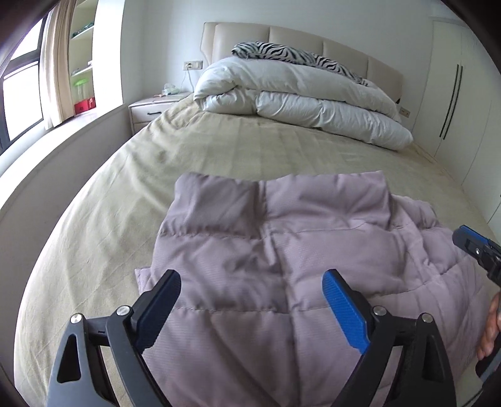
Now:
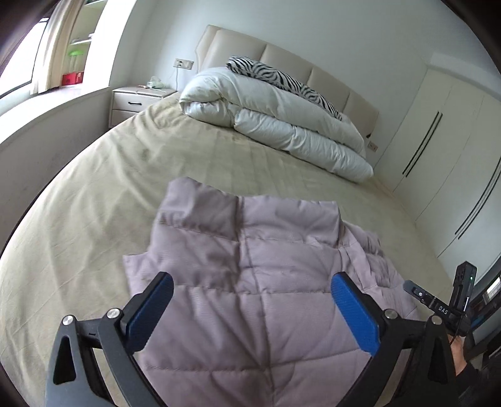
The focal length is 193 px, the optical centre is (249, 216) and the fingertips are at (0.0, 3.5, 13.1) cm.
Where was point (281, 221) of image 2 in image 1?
[315, 205]
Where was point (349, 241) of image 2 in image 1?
[403, 221]
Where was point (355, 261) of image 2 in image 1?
[411, 247]
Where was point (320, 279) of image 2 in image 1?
[375, 276]
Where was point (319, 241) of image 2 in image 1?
[368, 223]
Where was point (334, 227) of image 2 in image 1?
[384, 203]
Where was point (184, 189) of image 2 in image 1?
[187, 187]
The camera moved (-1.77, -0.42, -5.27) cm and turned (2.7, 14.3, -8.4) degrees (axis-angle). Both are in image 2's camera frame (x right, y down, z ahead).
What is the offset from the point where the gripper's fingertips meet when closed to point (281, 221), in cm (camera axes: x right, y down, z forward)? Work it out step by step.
Same point in image 1: (315, 205)
Lens distortion: too large to triangulate
Estimated depth ~ 25.8 cm
Right of the camera = (x - centre x) * depth / focal length = (281 - 249) * 25.8 / 193 = 4.3 cm
Down from the camera = (y - centre y) * depth / focal length = (221 - 216) * 25.8 / 193 = 0.7 cm
Offset = (right, down, depth) - fingertips = (4.3, 0.7, 25.8) - (0.0, 3.5, 13.1) = (4.3, -2.8, 12.7) cm
Would closing now pinch that exact spot? no
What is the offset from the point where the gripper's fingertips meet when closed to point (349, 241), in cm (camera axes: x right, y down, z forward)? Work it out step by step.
Same point in image 1: (403, 221)
Lens distortion: too large to triangulate
Estimated depth ~ 28.3 cm
Right of the camera ~ 16.4 cm
Down from the camera ~ 4.0 cm
Offset = (right, down, depth) - fingertips = (16.4, 4.0, 28.3) - (0.0, 3.5, 13.1) = (16.4, 0.5, 15.2) cm
Would closing now pinch that exact spot? no
